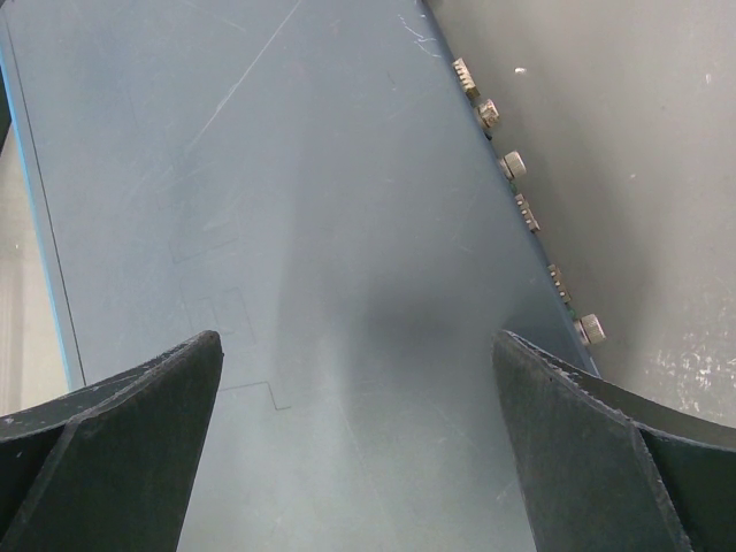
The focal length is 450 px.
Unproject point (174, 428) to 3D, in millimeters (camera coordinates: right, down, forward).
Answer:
(-48, 37, 111)

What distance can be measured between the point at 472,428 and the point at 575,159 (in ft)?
0.375

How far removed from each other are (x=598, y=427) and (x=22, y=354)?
1.547ft

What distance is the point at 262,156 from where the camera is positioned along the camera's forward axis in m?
0.206

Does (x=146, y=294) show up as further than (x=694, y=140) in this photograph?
Yes

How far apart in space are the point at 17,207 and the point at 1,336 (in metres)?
0.121

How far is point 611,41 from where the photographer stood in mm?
176

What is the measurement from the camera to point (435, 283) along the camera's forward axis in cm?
16.6

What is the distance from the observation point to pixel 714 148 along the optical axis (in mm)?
160

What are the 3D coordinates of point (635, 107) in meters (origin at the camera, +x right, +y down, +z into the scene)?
(0.103, -0.066, 0.172)

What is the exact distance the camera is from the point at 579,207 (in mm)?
181

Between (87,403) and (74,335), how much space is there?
0.229m

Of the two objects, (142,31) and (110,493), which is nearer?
(110,493)

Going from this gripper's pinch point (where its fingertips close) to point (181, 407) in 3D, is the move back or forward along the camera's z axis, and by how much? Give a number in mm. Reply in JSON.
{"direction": "back", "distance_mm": 34}

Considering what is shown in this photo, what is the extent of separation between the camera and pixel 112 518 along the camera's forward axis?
84 mm

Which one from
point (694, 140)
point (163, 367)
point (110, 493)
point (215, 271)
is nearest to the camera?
point (110, 493)

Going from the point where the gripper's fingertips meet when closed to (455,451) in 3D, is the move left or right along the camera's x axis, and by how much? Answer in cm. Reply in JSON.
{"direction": "right", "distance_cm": 3.5}

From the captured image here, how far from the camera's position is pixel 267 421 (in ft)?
0.664

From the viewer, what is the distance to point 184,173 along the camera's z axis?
0.761 ft

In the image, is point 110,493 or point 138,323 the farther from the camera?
point 138,323

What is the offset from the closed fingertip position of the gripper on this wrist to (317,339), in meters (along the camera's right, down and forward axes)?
(-0.017, 0.005, 0.041)

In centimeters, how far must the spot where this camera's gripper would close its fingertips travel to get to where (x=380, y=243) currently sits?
4.5

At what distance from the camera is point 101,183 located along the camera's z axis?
0.268 meters

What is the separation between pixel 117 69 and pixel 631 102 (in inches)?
10.66

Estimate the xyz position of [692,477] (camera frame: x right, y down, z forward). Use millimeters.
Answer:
(43, 26, 59)

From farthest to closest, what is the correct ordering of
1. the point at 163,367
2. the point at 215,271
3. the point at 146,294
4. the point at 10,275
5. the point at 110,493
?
the point at 10,275
the point at 146,294
the point at 215,271
the point at 163,367
the point at 110,493

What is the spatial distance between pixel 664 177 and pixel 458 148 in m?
0.079
